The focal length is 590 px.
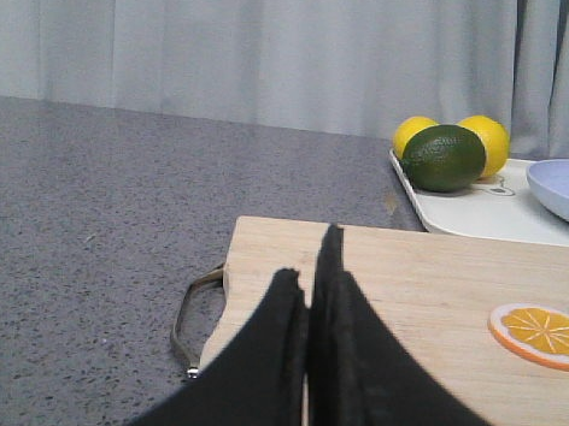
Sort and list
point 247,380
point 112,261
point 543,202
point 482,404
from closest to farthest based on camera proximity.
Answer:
1. point 247,380
2. point 482,404
3. point 112,261
4. point 543,202

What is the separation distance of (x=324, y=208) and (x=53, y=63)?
1.427 ft

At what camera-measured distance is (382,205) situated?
52.1 centimetres

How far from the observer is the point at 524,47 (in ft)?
2.394

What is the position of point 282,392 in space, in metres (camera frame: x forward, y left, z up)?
(0.076, 0.000, -0.022)

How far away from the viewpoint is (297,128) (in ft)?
2.547

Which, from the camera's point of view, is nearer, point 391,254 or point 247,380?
point 247,380

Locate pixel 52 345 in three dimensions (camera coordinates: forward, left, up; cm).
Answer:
(28.7, 10.7, -6.1)

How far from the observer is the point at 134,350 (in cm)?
28.9

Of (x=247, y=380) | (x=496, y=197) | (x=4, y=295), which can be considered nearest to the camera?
(x=247, y=380)

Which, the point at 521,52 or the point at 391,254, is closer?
the point at 391,254

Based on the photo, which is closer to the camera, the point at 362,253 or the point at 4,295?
the point at 4,295

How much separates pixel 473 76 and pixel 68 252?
565 mm

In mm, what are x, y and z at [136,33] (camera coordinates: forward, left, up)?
(722, 179, 219)

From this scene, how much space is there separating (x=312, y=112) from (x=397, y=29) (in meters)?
0.150

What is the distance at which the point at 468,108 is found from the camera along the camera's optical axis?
76.6 cm

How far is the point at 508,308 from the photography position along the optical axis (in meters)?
0.322

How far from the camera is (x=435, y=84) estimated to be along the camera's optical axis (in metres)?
0.753

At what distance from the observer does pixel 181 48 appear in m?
0.731

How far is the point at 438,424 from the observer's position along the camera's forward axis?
69 millimetres

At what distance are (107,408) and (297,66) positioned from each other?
0.566 metres

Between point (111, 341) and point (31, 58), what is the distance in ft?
1.817

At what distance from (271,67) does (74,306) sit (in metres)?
0.491
